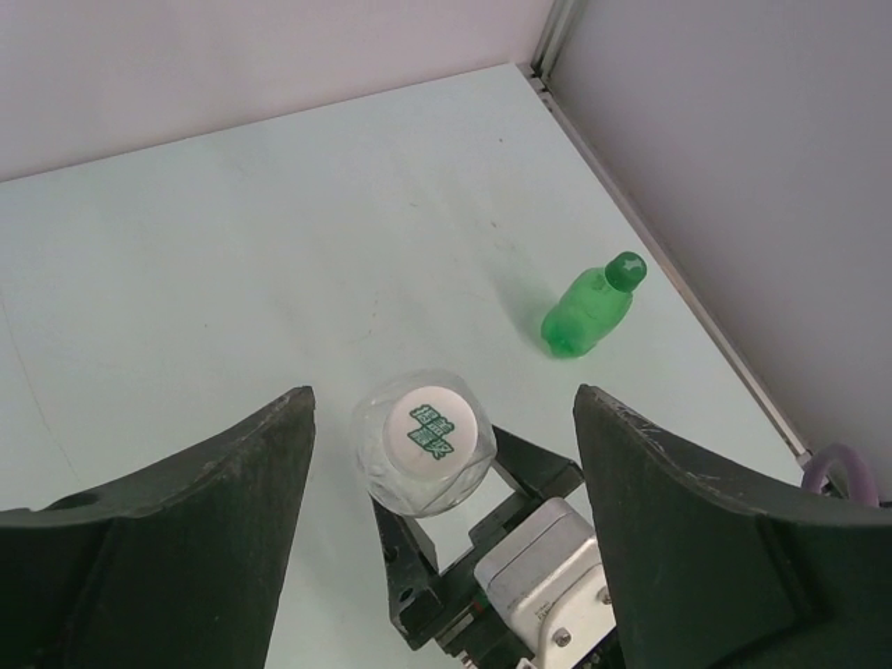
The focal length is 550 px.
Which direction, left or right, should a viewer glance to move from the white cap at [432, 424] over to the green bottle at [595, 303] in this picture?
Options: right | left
right
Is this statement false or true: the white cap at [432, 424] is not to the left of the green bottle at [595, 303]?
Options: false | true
false
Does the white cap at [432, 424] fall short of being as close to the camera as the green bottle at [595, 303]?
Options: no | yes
no
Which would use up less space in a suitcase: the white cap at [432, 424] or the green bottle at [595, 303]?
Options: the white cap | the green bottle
the white cap
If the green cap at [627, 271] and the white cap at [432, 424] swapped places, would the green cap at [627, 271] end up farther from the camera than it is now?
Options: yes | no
no
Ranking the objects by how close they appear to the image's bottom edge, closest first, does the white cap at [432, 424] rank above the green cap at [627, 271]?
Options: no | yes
yes
